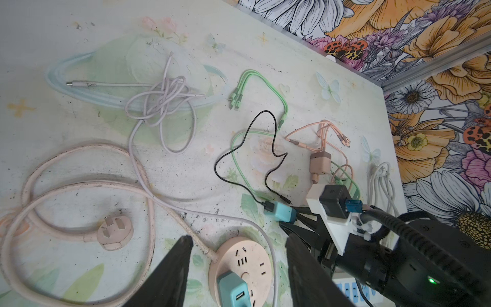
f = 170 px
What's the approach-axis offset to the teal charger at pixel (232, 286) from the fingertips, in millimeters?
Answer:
about 61 millimeters
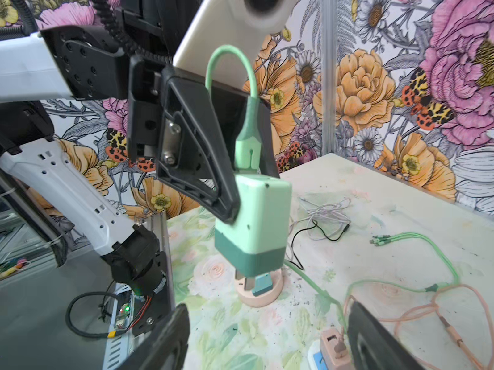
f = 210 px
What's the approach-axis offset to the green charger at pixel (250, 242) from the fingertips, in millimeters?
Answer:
about 15 millimeters
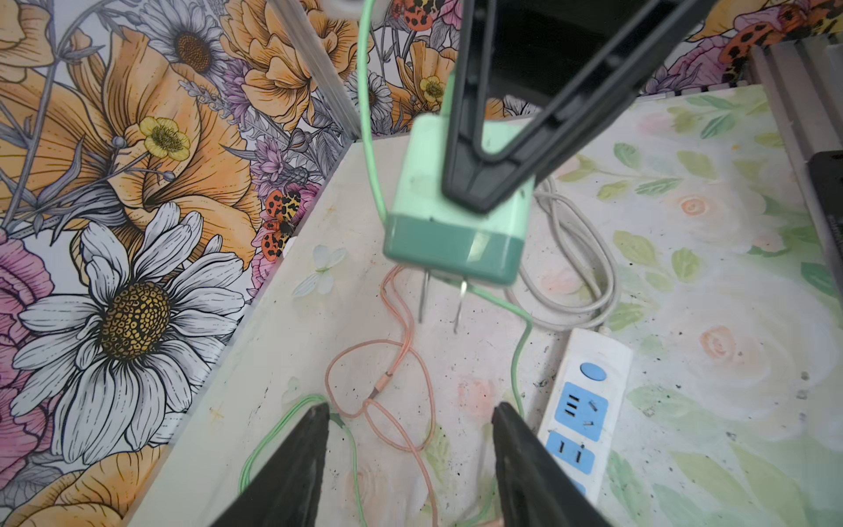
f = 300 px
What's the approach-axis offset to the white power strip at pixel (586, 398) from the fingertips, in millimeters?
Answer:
about 114 millimeters
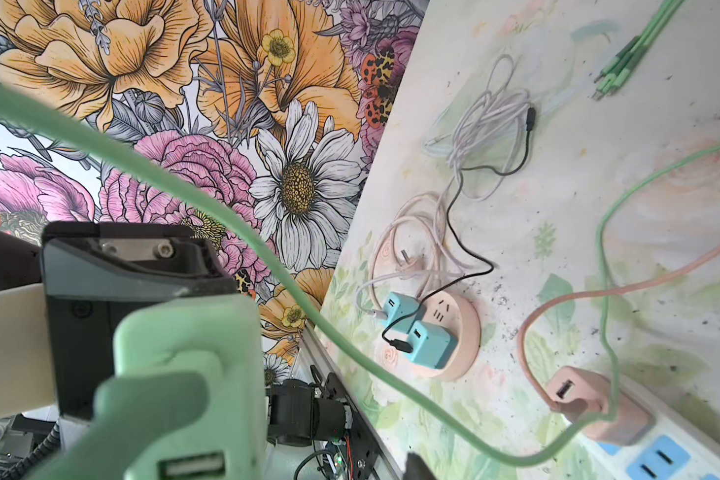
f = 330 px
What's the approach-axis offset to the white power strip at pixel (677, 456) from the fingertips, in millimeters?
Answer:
about 68 millimeters
